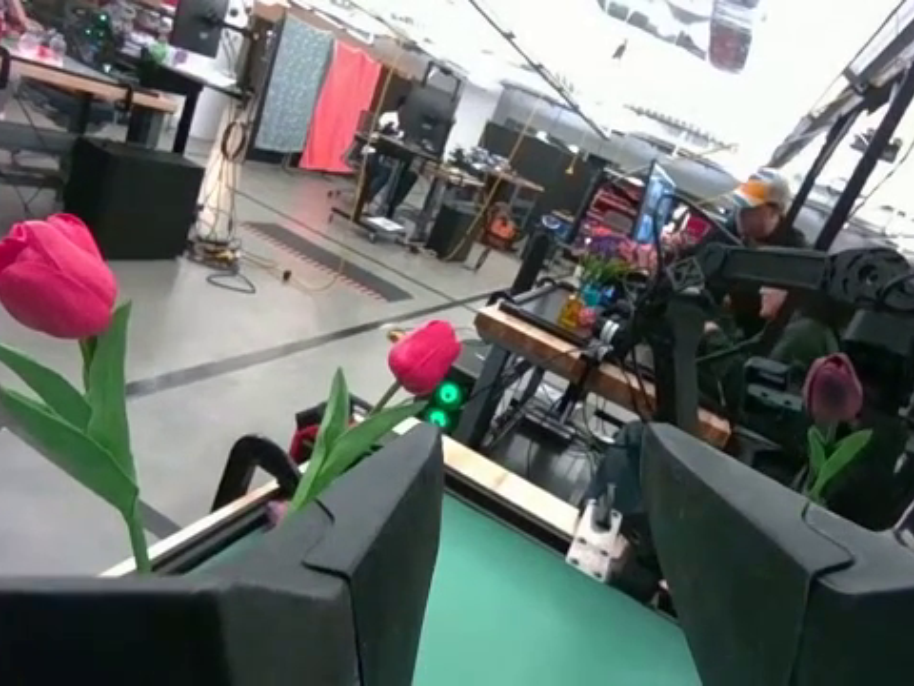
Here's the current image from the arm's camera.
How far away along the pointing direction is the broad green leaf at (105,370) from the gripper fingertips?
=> About 0.167 meters.
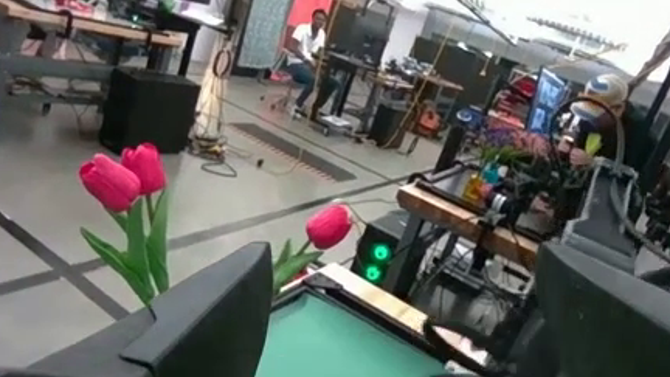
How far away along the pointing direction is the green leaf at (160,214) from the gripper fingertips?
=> About 0.332 meters.
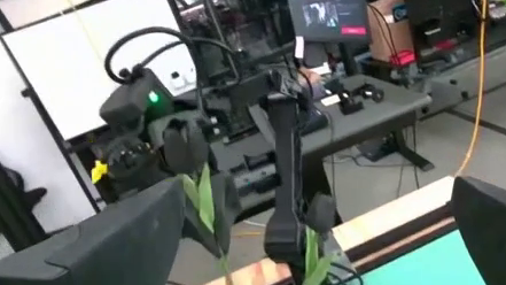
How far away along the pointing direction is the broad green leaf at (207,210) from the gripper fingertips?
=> About 0.195 meters.
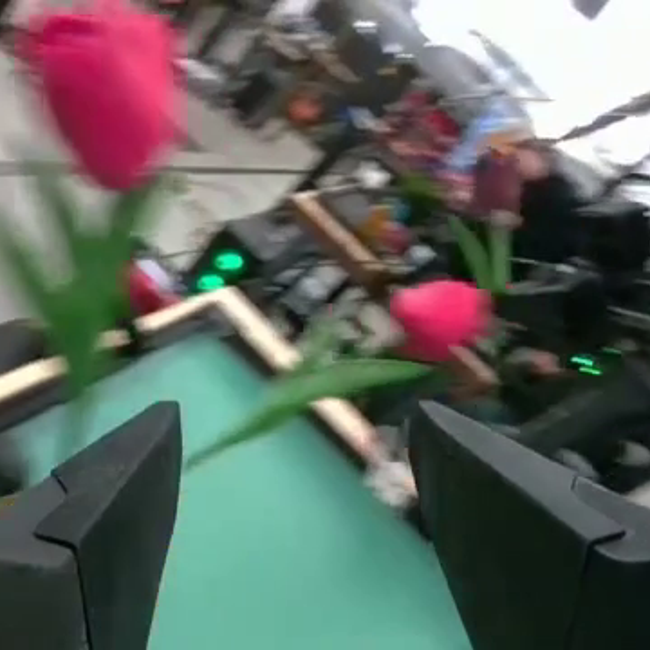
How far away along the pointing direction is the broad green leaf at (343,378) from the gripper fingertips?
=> About 0.170 meters.
